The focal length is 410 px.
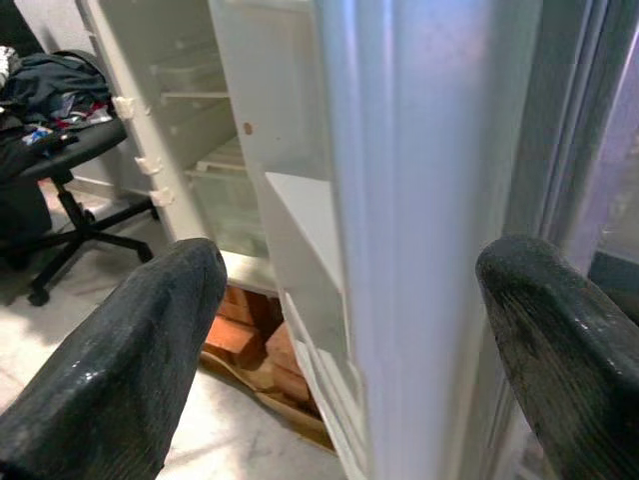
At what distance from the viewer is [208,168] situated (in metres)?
0.889

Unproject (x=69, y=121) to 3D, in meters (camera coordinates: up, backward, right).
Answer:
(0.359, -1.257, -0.782)

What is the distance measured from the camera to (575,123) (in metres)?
0.147

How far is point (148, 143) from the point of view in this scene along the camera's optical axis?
805 millimetres

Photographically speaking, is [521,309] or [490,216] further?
[490,216]

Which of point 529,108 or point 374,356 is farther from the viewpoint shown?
point 374,356

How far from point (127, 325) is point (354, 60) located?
128mm

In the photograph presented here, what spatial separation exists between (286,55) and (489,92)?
32.9 cm

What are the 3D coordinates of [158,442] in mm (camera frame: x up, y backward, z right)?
(-35, -69, -27)

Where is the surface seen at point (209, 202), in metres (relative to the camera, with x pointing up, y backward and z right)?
(0.077, -0.937, -0.254)

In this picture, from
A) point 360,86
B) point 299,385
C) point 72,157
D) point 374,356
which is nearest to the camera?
point 360,86

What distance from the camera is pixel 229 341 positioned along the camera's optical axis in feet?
3.359

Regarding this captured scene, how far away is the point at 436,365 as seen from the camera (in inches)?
10.25

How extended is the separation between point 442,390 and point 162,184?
749mm

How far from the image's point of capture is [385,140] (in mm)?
172

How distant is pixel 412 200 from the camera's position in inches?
7.54

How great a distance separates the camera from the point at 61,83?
1.244m

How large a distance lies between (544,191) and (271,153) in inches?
14.83

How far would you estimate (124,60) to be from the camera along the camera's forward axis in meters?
0.723

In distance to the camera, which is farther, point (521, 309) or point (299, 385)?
point (299, 385)

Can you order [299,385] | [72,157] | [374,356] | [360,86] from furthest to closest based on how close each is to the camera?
1. [72,157]
2. [299,385]
3. [374,356]
4. [360,86]

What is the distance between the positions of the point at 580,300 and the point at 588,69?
0.350 feet

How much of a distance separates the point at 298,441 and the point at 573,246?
0.830 metres
